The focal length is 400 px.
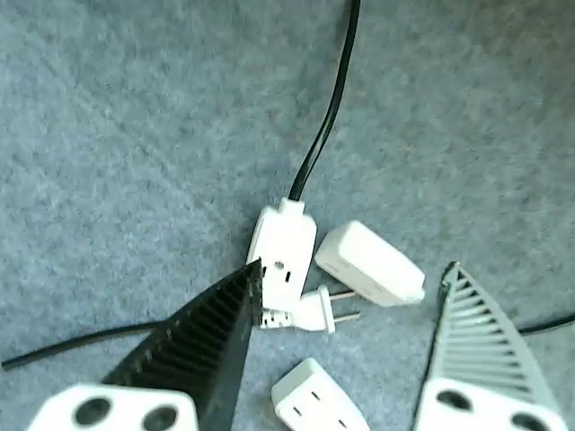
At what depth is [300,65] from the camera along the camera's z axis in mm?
215

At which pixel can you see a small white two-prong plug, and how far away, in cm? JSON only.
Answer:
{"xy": [314, 310], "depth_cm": 21.1}

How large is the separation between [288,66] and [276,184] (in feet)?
0.205

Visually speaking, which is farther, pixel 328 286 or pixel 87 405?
pixel 328 286

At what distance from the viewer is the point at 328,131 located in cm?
20.0

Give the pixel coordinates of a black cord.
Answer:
[326, 125]

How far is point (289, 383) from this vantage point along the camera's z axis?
0.689 ft

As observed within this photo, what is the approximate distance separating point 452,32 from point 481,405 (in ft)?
0.682

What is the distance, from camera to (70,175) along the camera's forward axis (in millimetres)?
208

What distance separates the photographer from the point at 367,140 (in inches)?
8.62

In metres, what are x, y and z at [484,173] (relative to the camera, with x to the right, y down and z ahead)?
(0.108, -0.024, 0.224)

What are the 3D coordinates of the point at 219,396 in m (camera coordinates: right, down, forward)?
(-0.015, 0.039, 0.088)

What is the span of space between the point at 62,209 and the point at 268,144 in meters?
0.111

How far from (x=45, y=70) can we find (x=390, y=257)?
0.196 metres

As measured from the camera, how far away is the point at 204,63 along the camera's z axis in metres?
0.211

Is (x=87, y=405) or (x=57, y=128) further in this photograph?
(x=57, y=128)

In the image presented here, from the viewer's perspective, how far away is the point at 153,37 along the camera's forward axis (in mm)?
209

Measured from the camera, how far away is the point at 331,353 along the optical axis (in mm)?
222
